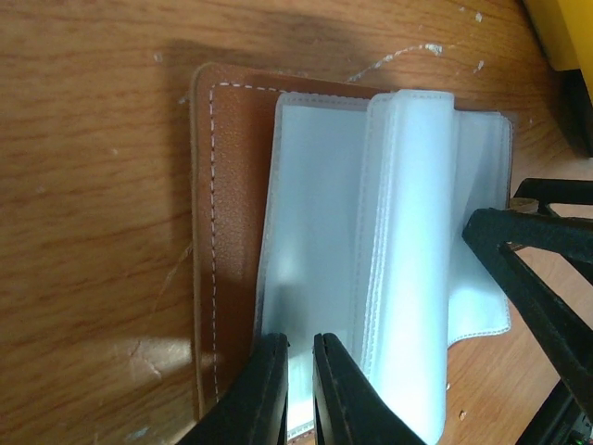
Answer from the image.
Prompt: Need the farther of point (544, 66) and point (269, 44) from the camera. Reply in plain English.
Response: Comparing how far point (544, 66) and point (269, 44) are from the camera, the farther is point (544, 66).

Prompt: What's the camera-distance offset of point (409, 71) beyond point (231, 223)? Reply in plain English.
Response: Point (409, 71) sits deeper in the scene than point (231, 223), by 3.7cm.

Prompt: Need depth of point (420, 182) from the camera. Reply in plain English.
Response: Measured from the camera, point (420, 182) is 10.4cm away.

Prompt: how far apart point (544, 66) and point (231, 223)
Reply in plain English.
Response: The Euclidean distance from point (544, 66) to point (231, 223) measures 19.9cm.

